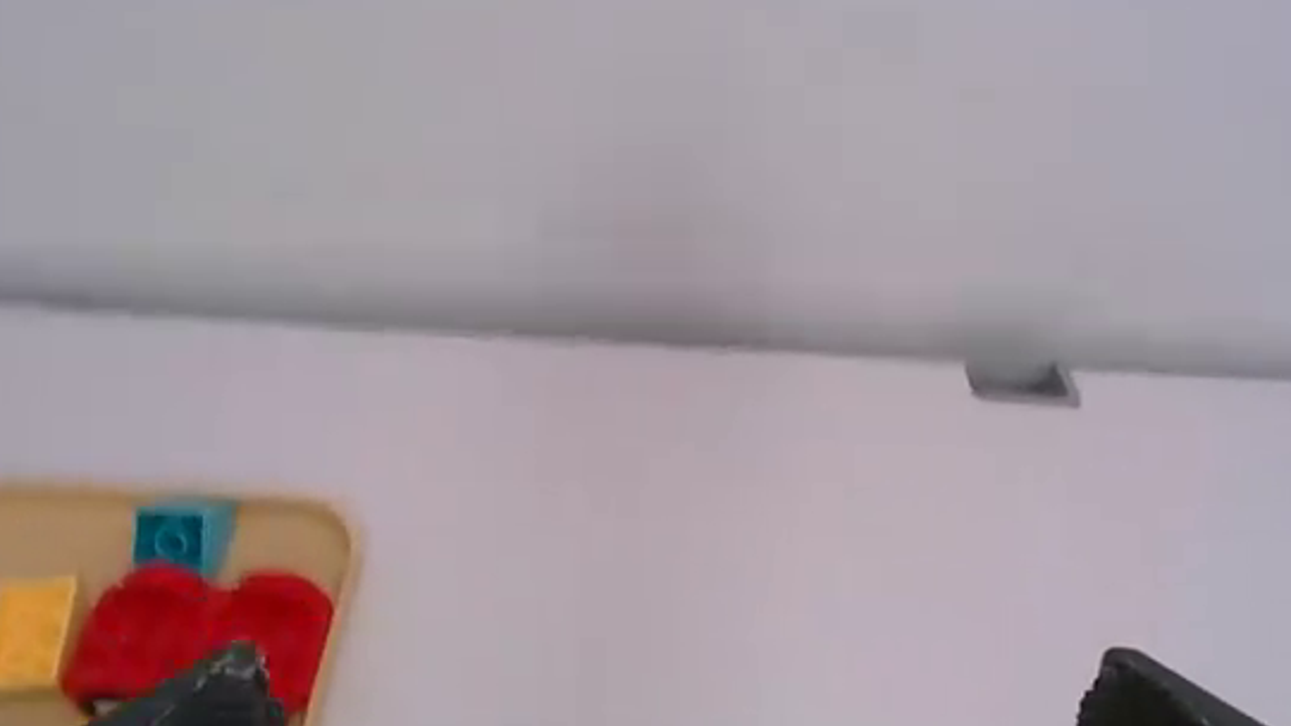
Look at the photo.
1. i need the depth for the teal block near (180, 536)
Roughly is fine.
41cm
2. What's the range from the camera to the yellow block near (22, 636)? Roughly is fine.
38cm
3. How far should the jaws open to grab the teal block near (180, 536)? Roughly is fine.
3cm
